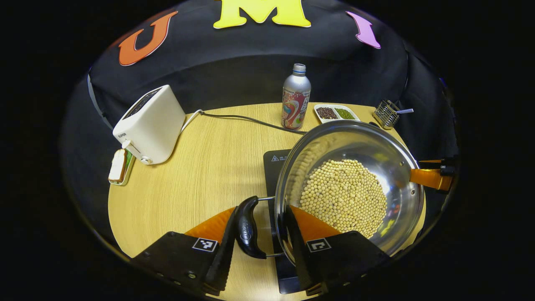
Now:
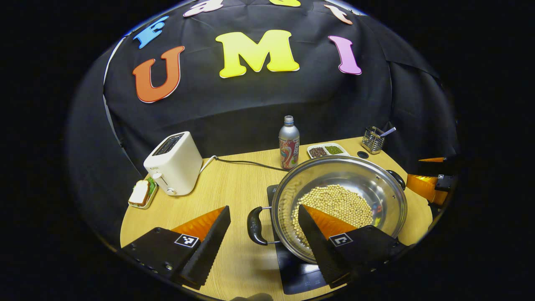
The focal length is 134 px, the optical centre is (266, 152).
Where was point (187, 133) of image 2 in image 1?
[166, 86]
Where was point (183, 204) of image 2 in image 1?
[161, 175]
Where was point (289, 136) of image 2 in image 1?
[298, 88]
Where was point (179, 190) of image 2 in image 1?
[155, 158]
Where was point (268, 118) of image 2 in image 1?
[270, 69]
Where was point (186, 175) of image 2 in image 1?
[162, 139]
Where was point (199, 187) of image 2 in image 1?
[178, 151]
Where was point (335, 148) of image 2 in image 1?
[346, 112]
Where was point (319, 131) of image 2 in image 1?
[327, 90]
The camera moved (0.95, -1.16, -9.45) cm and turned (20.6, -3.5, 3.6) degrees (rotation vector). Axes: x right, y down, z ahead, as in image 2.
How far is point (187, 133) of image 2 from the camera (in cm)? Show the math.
Match in image 1: (166, 86)
Lens distortion: too large to triangulate
Depth by eye ≈ 42.6 cm
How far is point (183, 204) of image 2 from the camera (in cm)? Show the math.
Match in image 1: (161, 175)
Lens distortion: too large to triangulate
Depth by eye ≈ 32.6 cm
